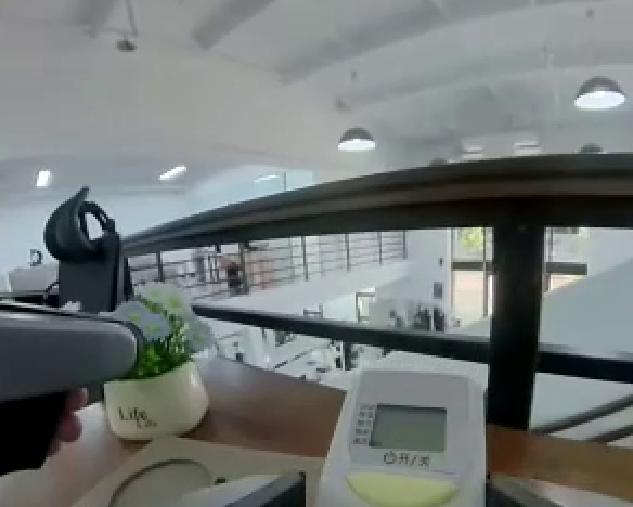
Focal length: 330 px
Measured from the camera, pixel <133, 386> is 0.35 meters away.
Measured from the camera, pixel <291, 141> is 5.81 meters away.
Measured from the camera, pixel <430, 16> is 3.70 meters away.
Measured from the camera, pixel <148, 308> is 0.35 meters away.
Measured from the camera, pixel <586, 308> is 1.27 meters away.
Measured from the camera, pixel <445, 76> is 4.84 meters away.
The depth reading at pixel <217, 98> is 5.03 meters.
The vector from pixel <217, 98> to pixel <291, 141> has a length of 1.41 meters.
